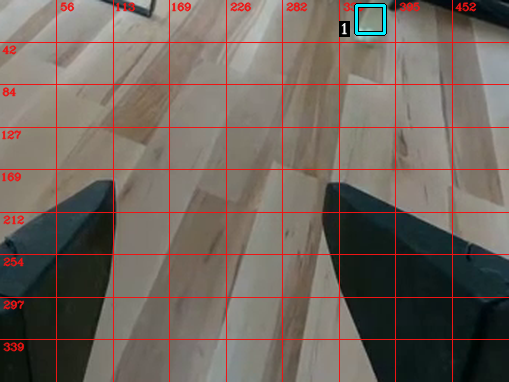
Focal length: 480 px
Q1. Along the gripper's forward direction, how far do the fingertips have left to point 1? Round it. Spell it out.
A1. forty centimetres

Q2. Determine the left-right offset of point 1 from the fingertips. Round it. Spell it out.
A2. right by eighteen centimetres

